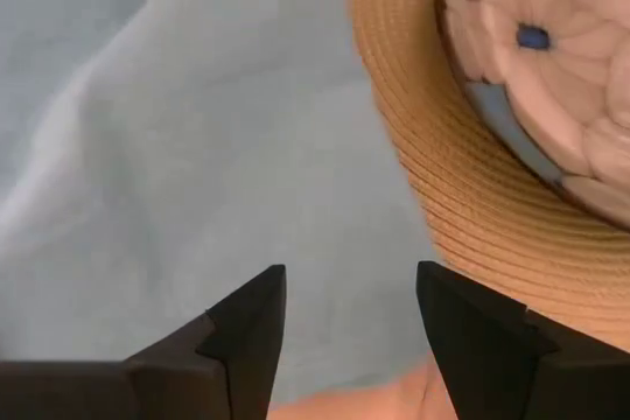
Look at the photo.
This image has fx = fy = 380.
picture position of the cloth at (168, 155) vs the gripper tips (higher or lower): Higher.
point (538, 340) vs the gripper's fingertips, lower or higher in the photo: Lower.
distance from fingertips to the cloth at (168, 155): 4 inches.
